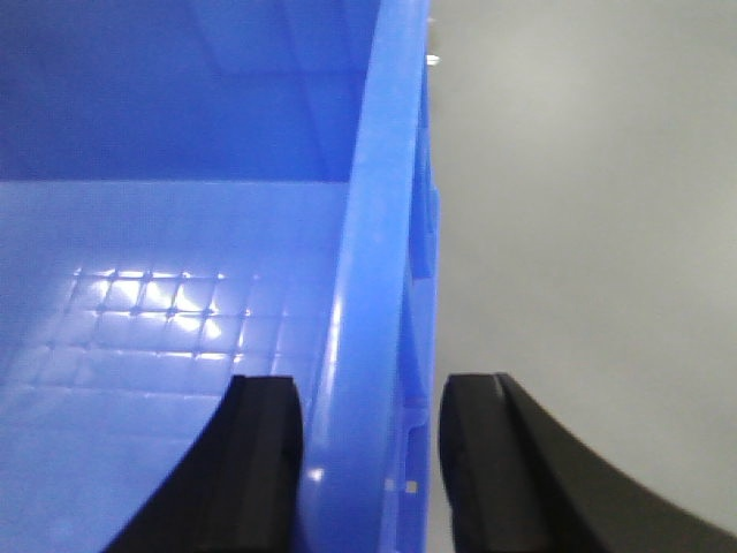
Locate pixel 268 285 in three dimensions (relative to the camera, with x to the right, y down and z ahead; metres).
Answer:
(-0.055, 0.015, 0.321)

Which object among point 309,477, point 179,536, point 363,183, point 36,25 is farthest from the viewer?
point 36,25

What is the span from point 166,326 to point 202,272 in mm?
35

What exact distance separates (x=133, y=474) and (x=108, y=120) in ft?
0.61

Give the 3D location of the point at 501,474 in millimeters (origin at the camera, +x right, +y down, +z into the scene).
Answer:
(21, 33, 87)

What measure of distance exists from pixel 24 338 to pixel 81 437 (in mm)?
74

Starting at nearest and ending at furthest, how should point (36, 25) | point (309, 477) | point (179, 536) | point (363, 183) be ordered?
point (179, 536)
point (309, 477)
point (363, 183)
point (36, 25)

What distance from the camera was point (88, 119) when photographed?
1.042 feet

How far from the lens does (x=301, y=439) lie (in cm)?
11.0

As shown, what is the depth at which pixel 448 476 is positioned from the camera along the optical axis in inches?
4.30

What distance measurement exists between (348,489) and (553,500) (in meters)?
0.04

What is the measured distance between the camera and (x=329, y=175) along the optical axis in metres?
0.34

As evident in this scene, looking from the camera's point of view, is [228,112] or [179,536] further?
[228,112]

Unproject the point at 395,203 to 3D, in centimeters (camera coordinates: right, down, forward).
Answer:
(0.7, -1.3, 13.1)

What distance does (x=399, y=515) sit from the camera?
0.21 metres

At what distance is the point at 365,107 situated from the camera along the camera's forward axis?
0.15 m

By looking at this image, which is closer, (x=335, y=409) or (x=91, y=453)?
(x=335, y=409)

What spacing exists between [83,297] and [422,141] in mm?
247

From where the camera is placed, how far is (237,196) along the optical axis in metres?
0.35

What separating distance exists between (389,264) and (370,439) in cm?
3.6

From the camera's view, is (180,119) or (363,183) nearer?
(363,183)

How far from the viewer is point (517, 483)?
8.5 cm

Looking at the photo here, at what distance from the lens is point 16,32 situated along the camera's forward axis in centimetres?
26.4
